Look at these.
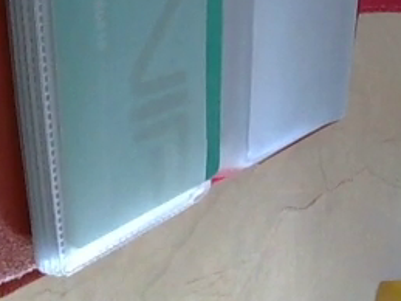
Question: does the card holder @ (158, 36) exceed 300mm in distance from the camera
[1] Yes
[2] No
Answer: 2

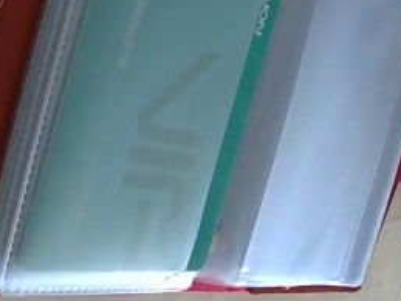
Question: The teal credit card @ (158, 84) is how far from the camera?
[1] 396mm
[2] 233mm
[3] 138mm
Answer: 3

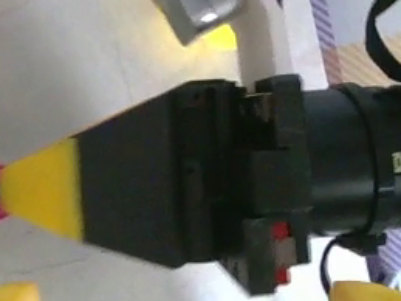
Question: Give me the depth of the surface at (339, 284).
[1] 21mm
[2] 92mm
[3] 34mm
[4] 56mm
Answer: 2

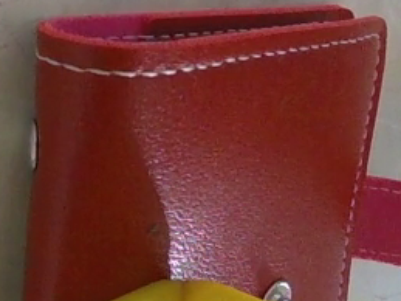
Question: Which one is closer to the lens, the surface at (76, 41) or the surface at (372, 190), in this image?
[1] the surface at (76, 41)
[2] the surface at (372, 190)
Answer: 1

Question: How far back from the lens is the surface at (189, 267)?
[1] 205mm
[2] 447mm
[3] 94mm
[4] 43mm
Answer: 3

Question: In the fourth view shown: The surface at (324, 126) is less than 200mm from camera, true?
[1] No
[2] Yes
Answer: 2

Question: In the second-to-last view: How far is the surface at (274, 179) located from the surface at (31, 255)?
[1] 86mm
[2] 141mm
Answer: 2

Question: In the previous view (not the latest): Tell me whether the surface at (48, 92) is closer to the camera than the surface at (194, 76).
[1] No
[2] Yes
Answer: 2

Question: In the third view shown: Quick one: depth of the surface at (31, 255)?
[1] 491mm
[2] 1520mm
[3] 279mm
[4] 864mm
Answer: 3

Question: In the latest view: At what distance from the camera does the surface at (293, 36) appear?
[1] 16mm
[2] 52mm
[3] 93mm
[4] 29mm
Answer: 3

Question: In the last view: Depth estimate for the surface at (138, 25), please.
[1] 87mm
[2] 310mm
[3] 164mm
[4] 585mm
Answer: 1

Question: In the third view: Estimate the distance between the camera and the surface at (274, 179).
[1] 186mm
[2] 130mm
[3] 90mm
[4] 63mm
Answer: 1

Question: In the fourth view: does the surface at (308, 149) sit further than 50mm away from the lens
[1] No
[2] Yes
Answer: 2

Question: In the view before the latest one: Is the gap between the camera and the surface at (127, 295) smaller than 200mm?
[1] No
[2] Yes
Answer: 1

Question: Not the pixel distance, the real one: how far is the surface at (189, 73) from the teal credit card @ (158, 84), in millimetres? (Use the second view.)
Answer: 9mm

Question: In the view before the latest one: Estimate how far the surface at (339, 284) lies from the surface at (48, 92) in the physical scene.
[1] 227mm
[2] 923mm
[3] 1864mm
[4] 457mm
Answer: 1

